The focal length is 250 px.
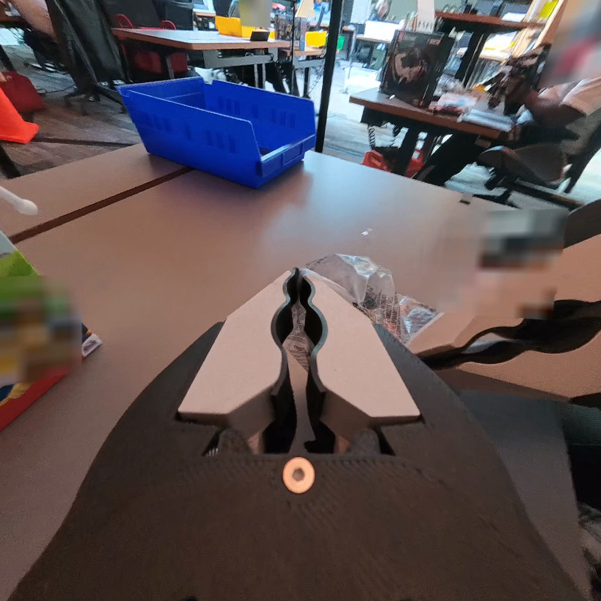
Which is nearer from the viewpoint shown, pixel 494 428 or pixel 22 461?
pixel 22 461

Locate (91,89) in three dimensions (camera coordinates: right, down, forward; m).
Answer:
(-2.270, -2.290, 2.739)

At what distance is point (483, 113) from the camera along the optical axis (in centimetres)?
130.0

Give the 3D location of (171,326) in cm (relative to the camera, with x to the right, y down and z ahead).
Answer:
(-12.4, 2.5, 24.3)

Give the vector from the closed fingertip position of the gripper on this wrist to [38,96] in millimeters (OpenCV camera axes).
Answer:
(-2794, -2154, 2535)

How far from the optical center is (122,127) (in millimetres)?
2623

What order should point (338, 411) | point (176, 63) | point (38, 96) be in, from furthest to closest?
point (38, 96) → point (176, 63) → point (338, 411)

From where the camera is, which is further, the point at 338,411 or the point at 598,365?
the point at 598,365

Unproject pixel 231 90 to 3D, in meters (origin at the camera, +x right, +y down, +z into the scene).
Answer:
(-0.148, -0.451, 0.541)

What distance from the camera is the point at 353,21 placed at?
407.7 centimetres

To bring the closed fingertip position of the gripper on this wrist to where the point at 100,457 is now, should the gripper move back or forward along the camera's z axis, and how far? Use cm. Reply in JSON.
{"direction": "back", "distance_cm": 9.6}

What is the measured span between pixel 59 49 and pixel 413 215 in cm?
379.3

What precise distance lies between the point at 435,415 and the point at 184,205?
1.401ft

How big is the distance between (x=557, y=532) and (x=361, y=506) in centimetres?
22.5

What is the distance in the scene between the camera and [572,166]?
138.5 centimetres

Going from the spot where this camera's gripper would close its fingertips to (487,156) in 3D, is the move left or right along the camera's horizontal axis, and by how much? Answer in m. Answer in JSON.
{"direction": "right", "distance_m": 0.297}

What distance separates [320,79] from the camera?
3447mm

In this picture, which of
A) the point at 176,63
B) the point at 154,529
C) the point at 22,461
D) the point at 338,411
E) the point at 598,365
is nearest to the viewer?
the point at 154,529

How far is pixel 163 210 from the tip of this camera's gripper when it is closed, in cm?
32.6

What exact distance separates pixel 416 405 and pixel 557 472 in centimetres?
22.2

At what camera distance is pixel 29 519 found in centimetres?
14.7

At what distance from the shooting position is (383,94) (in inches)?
59.15

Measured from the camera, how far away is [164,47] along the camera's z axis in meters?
1.758

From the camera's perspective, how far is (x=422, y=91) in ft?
4.126

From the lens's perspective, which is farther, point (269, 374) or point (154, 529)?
point (269, 374)

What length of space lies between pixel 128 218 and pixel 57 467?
305mm

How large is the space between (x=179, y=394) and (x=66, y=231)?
38.6 cm
